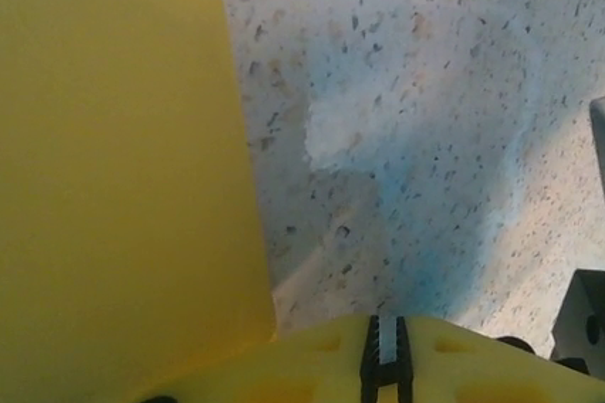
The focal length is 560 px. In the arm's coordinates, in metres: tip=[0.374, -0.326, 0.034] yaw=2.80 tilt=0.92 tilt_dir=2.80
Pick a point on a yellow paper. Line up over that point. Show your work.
Yellow paper: at (98, 266)
Going straight down, the gripper lands at: (296, 283)
Gap right in the image ≈ -0.035 m
Gap up in the image ≈ 0.030 m
Image right, in the arm's axes = (cos(yaw), sin(yaw)) = (cos(2.80), sin(2.80)) = (-0.942, 0.335)
Image up, in the arm's axes = (-sin(yaw), cos(yaw)) = (-0.335, -0.942)
Move = gap right · image right + gap up · image up = -0.035 · (-0.942, 0.335) + 0.030 · (-0.335, -0.942) = (0.023, -0.040) m
Target = tip + move = (0.374, -0.326) + (0.023, -0.040) = (0.397, -0.366) m
Distance to move = √(0.023² + (-0.040)²) = 0.046 m
Lined up already (within 0.02 m)? 0.046 ≥ 0.02, so no
